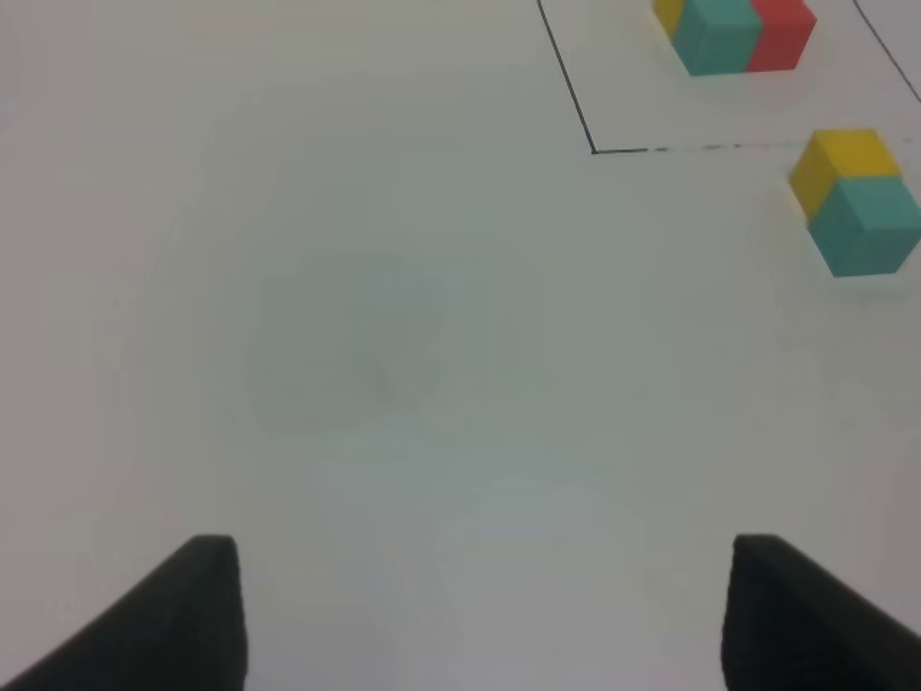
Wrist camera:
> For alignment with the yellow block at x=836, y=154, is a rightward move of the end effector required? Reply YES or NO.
YES
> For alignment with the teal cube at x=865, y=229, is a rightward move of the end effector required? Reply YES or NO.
YES
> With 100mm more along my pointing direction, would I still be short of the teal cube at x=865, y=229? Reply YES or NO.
YES
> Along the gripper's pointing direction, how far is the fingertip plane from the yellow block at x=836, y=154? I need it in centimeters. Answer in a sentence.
The remaining forward travel before the fingers are even with the yellow block at x=836, y=154 is 38.9cm.
